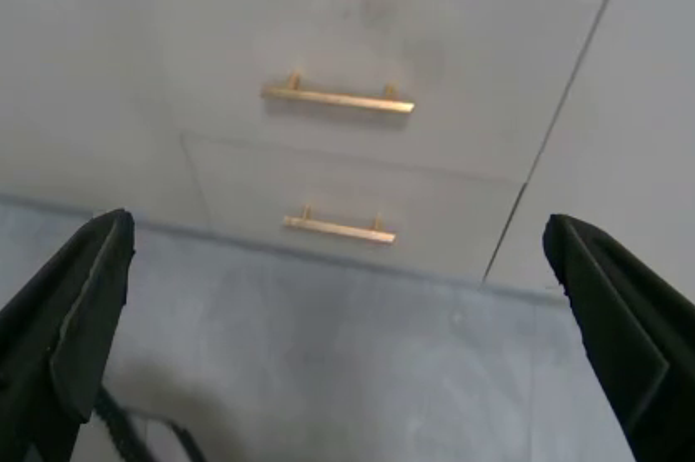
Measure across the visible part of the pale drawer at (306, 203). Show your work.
Actual size ~ 39.9 cm
Edges: (200, 187), (499, 233)
Size in pixels = sqrt((499 - 200)**2 + (233 - 187)**2) = 303 px
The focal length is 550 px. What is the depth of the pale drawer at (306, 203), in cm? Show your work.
Distance = focal length * actual size / size in pixels = 550 * 39.9 / 303 = 72.4 cm
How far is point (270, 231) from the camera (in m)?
0.81
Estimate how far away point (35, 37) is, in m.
0.59
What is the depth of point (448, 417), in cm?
76.3
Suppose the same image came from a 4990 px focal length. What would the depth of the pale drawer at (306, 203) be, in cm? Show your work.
Distance = focal length * actual size / size in pixels = 4990 * 39.9 / 303 = 657.1 cm
